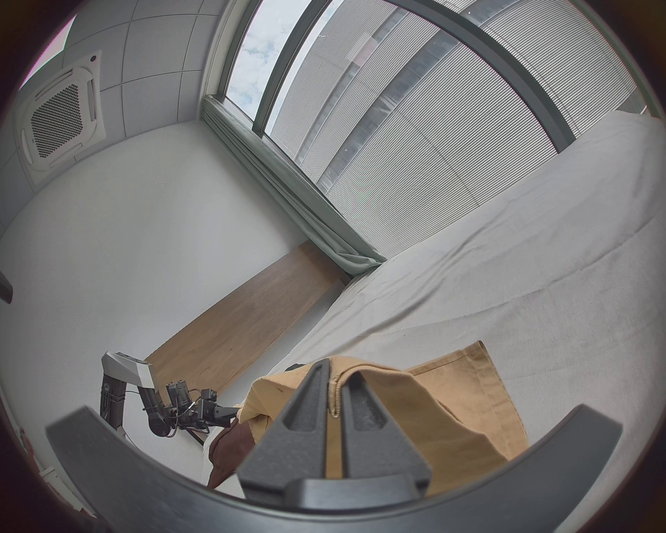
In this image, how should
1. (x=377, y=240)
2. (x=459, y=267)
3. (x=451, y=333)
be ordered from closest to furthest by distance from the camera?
(x=451, y=333) < (x=459, y=267) < (x=377, y=240)

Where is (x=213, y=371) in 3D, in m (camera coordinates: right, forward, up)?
(-0.616, 0.747, -0.540)

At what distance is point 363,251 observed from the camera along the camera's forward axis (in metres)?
1.238

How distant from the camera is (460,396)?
0.177 meters

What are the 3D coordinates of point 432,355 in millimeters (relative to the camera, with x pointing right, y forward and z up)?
(188, 288, -164)

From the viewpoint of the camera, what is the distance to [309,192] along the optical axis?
118.8 centimetres

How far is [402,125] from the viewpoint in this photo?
0.753m

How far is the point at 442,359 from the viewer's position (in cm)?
25.7

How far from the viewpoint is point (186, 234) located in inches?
38.61

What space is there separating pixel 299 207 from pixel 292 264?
41.4 cm

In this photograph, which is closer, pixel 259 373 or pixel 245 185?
pixel 259 373

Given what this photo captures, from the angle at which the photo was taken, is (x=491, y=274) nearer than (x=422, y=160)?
Yes

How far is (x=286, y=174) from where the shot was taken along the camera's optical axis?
1.189 m

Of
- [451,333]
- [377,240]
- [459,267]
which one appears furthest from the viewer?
[377,240]

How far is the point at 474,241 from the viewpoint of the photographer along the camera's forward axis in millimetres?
490

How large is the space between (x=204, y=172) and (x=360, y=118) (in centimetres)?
128.1

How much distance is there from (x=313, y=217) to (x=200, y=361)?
1.134 m

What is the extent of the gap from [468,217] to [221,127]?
2081mm

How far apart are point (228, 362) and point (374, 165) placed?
136.9 centimetres

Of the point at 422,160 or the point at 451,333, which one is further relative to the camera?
the point at 422,160

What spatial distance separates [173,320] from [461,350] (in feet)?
4.035

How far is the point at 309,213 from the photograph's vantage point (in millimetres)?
1251

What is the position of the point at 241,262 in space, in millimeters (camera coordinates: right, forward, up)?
(-600, 1114, 37)
